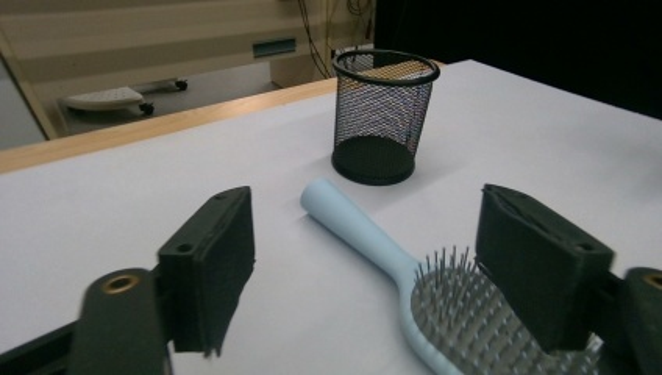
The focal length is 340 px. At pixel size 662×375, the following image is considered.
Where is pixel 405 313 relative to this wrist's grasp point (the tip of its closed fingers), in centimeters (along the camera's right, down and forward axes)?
(3.2, 6.4, 8.0)

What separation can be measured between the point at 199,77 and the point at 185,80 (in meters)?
0.145

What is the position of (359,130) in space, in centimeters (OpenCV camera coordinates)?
(2.4, -4.9, 29.0)

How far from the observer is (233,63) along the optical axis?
4.680 ft

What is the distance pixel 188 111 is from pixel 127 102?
1.452 meters

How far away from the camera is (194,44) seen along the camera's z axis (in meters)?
1.296

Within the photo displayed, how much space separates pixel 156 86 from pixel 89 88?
88.7 centimetres

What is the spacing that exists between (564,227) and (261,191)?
0.252 m

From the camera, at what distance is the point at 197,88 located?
2017 mm

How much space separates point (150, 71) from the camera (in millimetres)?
1260

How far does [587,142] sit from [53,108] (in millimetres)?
1728

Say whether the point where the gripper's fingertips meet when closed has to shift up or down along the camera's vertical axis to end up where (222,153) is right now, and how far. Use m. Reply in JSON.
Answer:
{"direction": "up", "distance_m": 0.042}

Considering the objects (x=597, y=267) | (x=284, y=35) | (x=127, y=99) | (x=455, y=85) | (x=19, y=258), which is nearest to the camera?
(x=597, y=267)

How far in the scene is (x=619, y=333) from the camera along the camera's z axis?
0.062 meters

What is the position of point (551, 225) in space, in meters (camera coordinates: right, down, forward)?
(0.050, 0.009, 0.076)

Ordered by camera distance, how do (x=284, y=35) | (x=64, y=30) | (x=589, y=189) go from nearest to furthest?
(x=589, y=189), (x=64, y=30), (x=284, y=35)

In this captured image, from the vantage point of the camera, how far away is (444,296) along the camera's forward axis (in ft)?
0.632

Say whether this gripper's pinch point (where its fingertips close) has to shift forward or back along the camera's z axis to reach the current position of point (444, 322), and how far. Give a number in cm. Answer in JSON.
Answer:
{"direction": "forward", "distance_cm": 6.5}

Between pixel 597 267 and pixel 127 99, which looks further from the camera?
pixel 127 99

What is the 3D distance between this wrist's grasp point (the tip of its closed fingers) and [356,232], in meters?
0.128

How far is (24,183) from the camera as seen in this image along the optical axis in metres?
0.297

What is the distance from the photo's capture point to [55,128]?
1.191 m

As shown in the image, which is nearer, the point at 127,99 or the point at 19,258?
the point at 19,258

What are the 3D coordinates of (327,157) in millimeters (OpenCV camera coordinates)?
(-5, -31, 348)

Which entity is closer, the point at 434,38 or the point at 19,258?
the point at 19,258

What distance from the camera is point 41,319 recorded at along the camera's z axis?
7.74 inches

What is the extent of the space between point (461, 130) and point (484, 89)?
0.154 metres
